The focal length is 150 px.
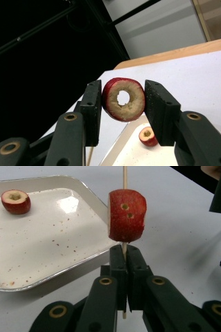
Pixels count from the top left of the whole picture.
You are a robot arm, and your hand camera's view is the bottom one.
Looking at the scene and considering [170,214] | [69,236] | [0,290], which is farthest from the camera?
[170,214]

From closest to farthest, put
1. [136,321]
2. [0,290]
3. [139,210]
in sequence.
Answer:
[139,210] → [0,290] → [136,321]

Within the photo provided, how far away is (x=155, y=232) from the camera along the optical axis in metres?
0.226

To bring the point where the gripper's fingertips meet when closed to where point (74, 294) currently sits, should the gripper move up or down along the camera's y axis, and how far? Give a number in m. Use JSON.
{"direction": "down", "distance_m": 0.035}

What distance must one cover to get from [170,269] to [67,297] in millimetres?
127

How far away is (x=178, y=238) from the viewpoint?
0.232 m

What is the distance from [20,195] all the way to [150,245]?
0.174m

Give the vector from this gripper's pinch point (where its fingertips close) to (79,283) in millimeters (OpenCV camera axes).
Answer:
(-38, 27, 33)

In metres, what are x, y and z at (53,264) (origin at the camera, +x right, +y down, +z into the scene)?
(-0.057, 0.016, 0.149)

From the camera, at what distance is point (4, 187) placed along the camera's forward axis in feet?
0.611

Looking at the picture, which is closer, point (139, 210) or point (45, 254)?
point (139, 210)

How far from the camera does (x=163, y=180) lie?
359 millimetres

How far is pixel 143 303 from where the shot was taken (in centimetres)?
7.5

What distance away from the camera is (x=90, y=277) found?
154 mm

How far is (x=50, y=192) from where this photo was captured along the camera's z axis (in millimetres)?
218

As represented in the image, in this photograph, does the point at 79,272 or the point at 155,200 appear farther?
the point at 155,200

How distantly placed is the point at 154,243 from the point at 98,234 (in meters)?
0.079

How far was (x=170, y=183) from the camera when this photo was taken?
0.358 m

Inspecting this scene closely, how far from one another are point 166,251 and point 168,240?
0.024m

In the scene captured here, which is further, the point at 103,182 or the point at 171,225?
the point at 103,182

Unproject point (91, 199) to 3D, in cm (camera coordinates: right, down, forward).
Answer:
(-2.8, -7.2, 21.8)

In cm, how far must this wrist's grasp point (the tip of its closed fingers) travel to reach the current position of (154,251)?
10.1

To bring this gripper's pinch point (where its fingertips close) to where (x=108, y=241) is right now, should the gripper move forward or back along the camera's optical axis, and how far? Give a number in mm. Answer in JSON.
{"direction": "forward", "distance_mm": 74}

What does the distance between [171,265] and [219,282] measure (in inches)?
2.64

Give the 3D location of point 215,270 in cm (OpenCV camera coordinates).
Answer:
(14.4, 2.9, 20.7)

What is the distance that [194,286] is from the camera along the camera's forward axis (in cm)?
18.0

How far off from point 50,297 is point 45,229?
0.081m
